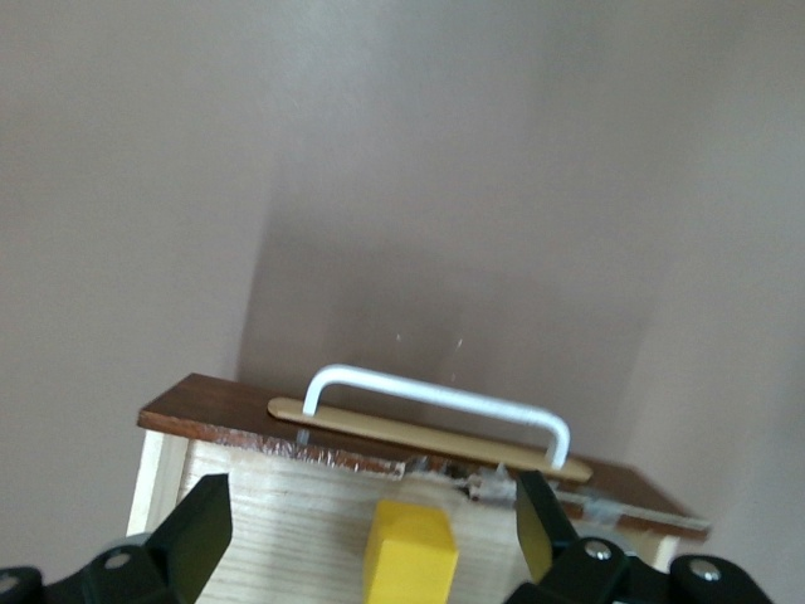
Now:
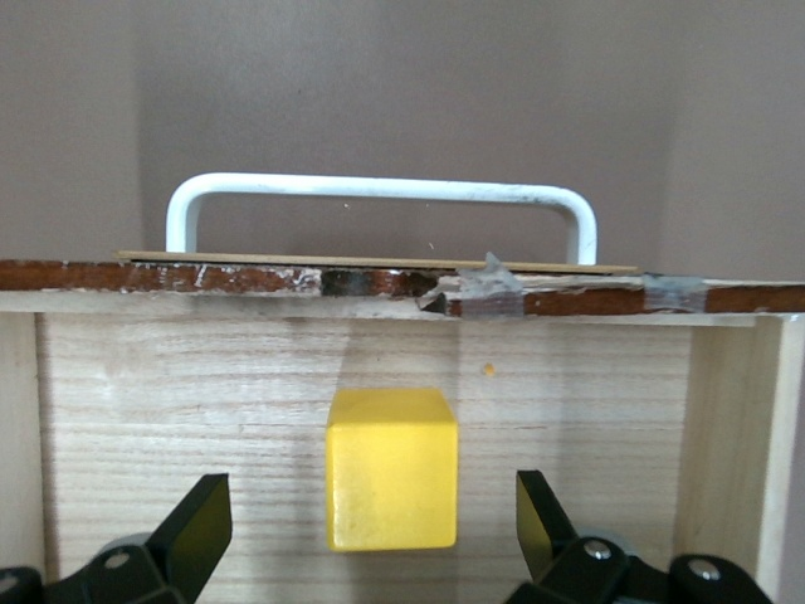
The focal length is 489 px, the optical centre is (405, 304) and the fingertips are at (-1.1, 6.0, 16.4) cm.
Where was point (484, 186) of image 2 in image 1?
[506, 408]
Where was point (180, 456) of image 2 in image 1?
[265, 521]
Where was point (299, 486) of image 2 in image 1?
[339, 555]
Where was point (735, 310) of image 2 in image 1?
[634, 528]
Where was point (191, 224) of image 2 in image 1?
[319, 394]
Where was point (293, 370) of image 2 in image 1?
[354, 481]
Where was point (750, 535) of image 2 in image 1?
out of view
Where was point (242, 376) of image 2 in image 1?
[320, 479]
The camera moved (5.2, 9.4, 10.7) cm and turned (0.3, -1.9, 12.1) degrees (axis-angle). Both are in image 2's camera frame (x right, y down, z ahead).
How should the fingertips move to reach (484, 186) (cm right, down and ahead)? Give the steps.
In image 1: (506, 408)
Lens distortion: small
Corrected for the turn = (506, 408) rotated by (-0.3, 1.9, -12.1) degrees = (543, 386)
Shift in y = 386 − 186 = 200 px
Pixels from centre = 386 − 304 = 82 px
Depth = (focal length × move down − pixels from centre × move ahead) / shift = (489 × 9.4 − 82 × 10.7) / 200 = (4596.6 − 877.4) / 200 = 3719.2 / 200 = 18.6 cm
Right of the camera = (x − centre x) × depth / focal length = (484 − 405) × 18.6 / 489 = 3.0 cm
Down from the camera = (y − centre y) × depth / focal length = (186 − 304) × 18.6 / 489 = -4.5 cm
Offset = (right, down, depth) − fingertips = (3.0, -4.5, 18.6) − (-1.1, 6.0, 16.4) = (4.1, -10.5, 2.2) cm
Between the fingers? no
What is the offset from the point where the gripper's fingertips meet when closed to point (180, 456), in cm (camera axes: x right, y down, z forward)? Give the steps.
In image 1: (265, 521)
Lens distortion: small
Corrected for the turn = (265, 521) rotated by (-0.3, 1.9, -12.1) degrees = (330, 545)
Shift in x = 330 − 180 = 150 px
Pixels from centre = 330 − 405 = -75 px
Depth = (focal length × move right − pixels from centre × move ahead) / shift = (489 × 5.2 − (-75) × 10.7) / 150 = (2542.8 − (-802.5)) / 150 = 3345.3 / 150 = 22.3 cm
Right of the camera ≈ -10.4 cm
Down from the camera ≈ 7.0 cm
Offset = (right, down, depth) − fingertips = (-10.4, 7.0, 22.3) − (-1.1, 6.0, 16.4) = (-9.3, 1.0, 5.9) cm
Between the fingers? no
